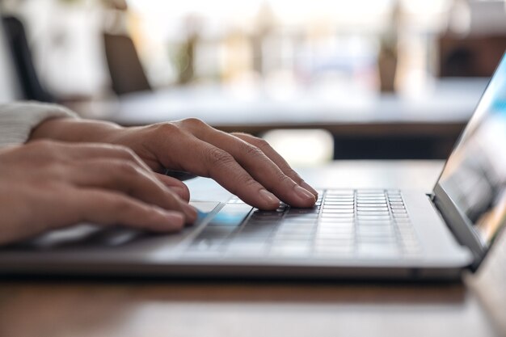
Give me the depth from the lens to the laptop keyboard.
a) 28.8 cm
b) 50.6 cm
b)
